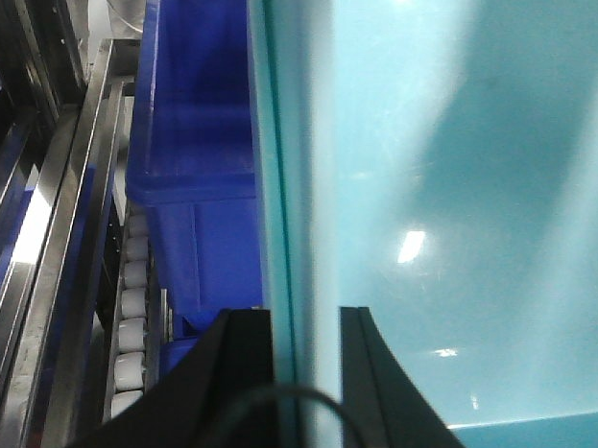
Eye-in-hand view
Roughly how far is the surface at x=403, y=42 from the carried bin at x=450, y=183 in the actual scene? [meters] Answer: Roughly 0.059 m
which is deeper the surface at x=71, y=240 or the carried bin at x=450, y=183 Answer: The surface at x=71, y=240
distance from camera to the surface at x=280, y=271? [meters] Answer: Roughly 0.097 m
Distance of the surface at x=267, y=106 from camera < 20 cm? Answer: Yep
